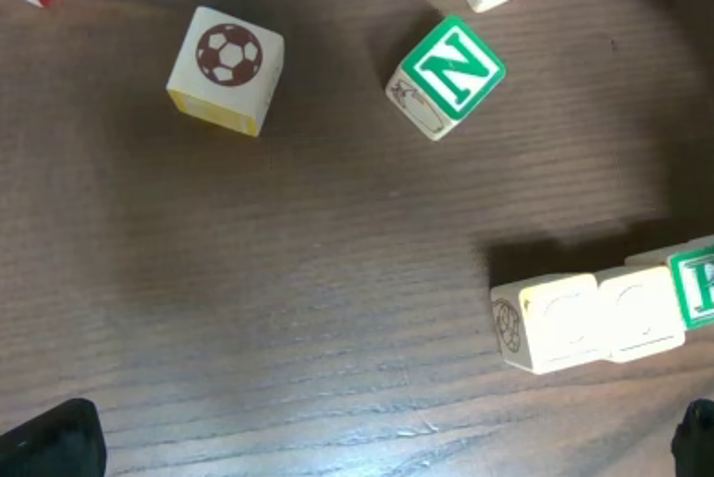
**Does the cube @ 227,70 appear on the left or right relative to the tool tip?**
left

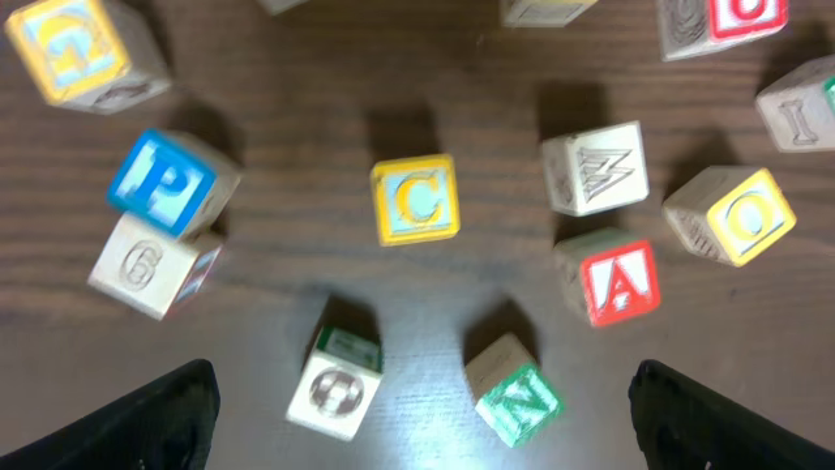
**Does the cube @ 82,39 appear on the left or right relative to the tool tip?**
left

